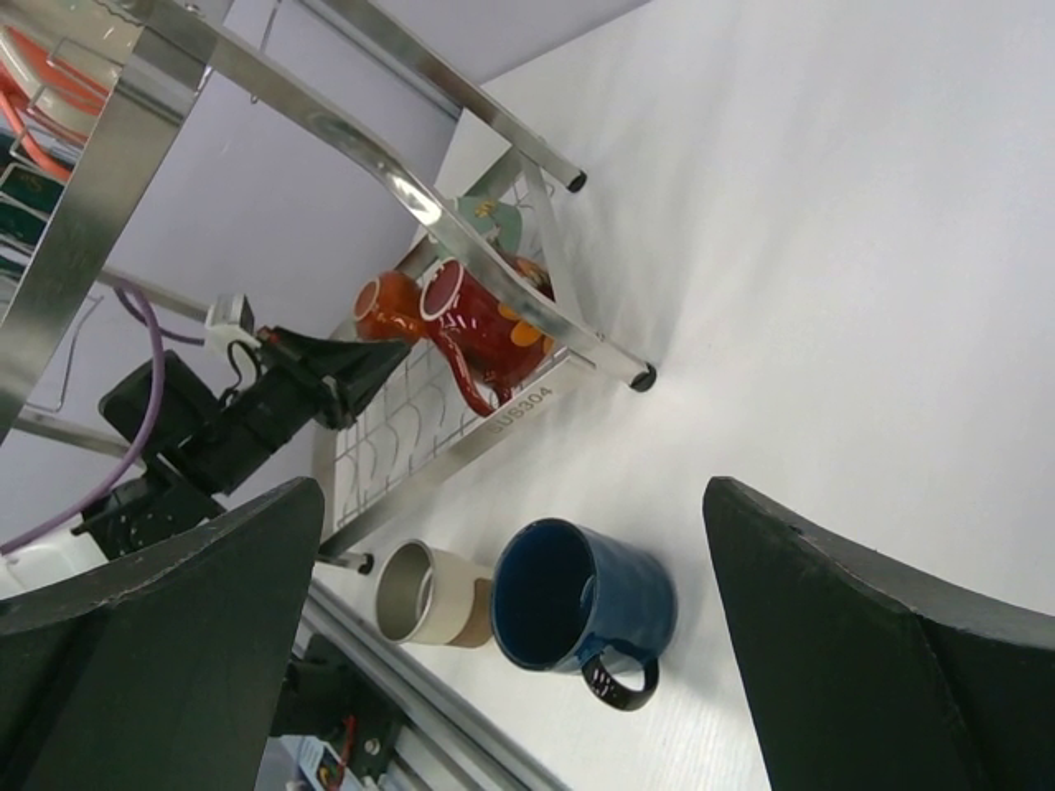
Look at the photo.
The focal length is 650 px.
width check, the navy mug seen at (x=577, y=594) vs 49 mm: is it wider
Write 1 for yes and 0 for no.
1

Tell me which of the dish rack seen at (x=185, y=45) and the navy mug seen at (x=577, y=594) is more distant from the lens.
the navy mug

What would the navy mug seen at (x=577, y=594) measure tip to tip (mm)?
115 mm

